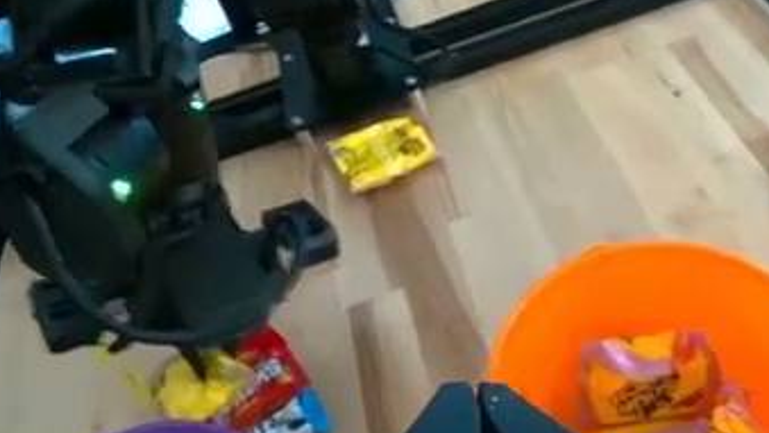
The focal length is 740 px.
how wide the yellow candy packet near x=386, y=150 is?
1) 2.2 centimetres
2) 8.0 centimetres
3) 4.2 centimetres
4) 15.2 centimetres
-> 2
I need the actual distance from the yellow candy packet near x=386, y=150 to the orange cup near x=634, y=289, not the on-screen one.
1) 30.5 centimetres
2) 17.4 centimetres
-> 1
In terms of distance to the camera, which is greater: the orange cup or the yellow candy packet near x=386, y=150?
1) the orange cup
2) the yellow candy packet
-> 2
